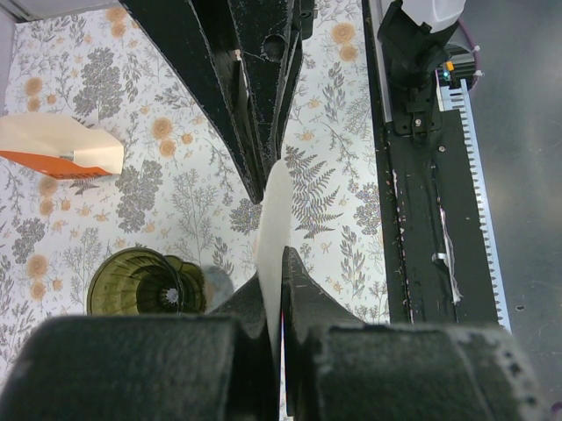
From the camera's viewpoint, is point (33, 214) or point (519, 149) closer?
point (519, 149)

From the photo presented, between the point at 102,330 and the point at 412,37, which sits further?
the point at 412,37

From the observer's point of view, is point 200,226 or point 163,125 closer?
point 200,226

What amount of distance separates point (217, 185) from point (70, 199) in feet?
0.906

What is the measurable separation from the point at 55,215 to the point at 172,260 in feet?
1.134

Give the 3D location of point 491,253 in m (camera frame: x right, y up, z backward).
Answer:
(0.289, -0.060, -0.481)

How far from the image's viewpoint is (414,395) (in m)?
0.029

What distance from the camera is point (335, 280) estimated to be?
1.681 feet

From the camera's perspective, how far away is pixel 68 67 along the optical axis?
2.190ft

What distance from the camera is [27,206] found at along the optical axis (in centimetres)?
62.4

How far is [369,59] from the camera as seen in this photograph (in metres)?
0.569

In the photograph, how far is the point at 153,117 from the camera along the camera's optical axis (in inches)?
24.22

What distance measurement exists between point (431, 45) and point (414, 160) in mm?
164

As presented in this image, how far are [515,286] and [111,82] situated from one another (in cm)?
75.2

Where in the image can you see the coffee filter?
(274, 210)

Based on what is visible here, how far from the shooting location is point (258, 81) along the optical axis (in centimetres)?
12.2

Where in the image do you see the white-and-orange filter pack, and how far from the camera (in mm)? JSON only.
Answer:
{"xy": [61, 147], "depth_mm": 609}

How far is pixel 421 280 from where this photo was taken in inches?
19.30

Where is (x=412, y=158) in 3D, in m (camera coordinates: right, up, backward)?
(0.192, 0.081, -0.524)
